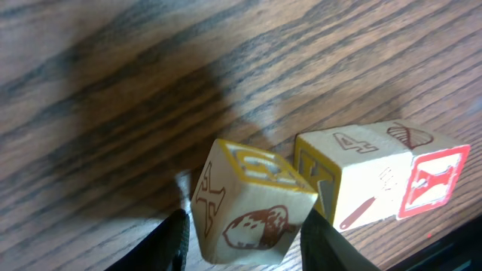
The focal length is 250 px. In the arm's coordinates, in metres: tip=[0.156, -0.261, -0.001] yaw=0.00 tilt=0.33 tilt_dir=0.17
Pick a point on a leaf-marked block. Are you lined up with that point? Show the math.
Leaf-marked block: at (253, 200)
Going straight down, the gripper lands at: (239, 222)
Offset right in the picture ≈ -0.002 m
Offset up in the picture ≈ 0.024 m
Picture right, in the arm's axes = (cos(yaw), sin(yaw)) = (cos(0.00), sin(0.00)) = (1.000, 0.000)
Picture up, in the arm's axes = (-sin(yaw), cos(yaw)) = (0.000, 1.000)
Move = offset right · picture right + offset up · picture up = -0.002 · (1.000, 0.000) + 0.024 · (0.000, 1.000) = (-0.002, 0.024) m
Target = tip + move = (0.156, -0.261) + (-0.002, 0.024) = (0.154, -0.237) m
Distance to move = √((-0.002)² + 0.024²) = 0.024 m
Lined up (within 0.02 m)? 0.024 ≥ 0.02, so no
